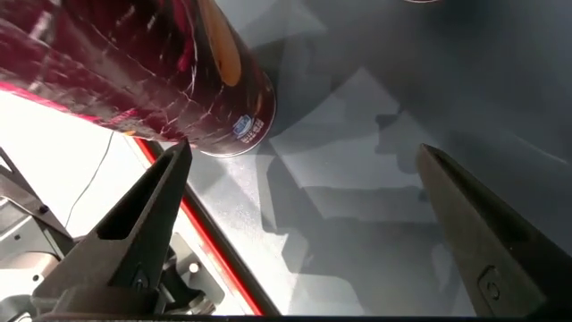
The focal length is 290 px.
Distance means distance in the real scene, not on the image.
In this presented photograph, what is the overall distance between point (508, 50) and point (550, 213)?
0.11 meters

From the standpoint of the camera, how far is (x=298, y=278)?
189 mm

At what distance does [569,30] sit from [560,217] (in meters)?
0.12

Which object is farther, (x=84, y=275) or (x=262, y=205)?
(x=262, y=205)

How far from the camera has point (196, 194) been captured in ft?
0.68

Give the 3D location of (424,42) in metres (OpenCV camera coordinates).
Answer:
(0.098, -0.083, 0.203)

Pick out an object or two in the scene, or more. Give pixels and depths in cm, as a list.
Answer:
- red lip [210, 251]: 19.5 cm

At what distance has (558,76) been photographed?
0.19 meters

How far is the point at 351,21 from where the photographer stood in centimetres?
21.3

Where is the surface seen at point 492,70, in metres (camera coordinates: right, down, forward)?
(0.139, -0.060, 0.193)

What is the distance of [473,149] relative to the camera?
0.19 m

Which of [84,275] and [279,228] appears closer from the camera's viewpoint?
[84,275]

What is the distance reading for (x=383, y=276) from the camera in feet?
0.59

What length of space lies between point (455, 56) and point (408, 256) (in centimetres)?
13.7

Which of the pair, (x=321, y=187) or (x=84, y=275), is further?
(x=321, y=187)

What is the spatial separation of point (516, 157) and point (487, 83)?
0.05 metres

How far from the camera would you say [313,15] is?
21.7cm

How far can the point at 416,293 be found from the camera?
17.6cm
